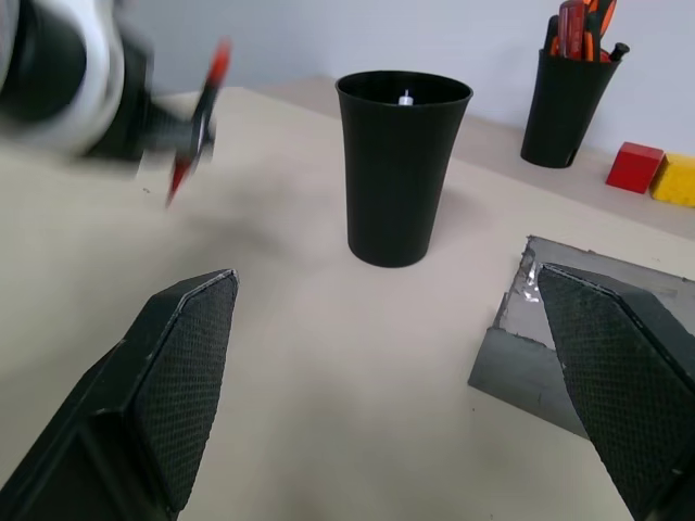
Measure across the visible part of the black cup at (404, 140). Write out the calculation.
Actual size ≈ 12.9 cm
Edge pixels: (404, 72), (404, 265)
Apparent size = 265 - 72 = 193 px
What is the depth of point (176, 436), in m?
0.067
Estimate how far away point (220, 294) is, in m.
0.092
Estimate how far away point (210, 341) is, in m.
0.084
